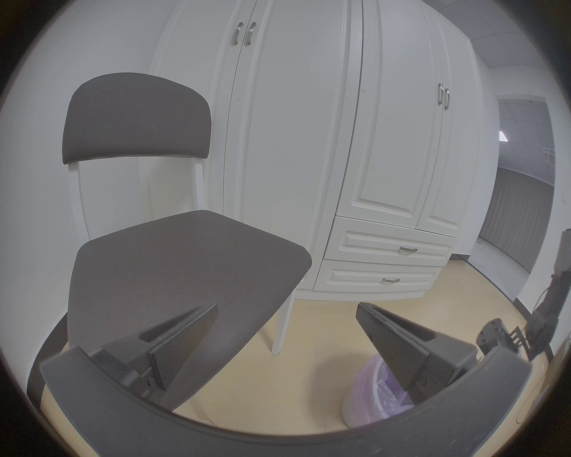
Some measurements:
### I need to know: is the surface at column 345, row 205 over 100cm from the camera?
no

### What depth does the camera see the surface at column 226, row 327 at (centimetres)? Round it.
13cm.

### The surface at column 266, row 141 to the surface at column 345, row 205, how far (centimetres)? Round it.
Looks like 34cm.

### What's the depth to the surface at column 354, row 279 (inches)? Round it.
Roughly 26in from the viewpoint.

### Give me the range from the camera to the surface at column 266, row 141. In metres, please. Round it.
Around 0.44m.

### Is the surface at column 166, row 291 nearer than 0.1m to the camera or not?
no

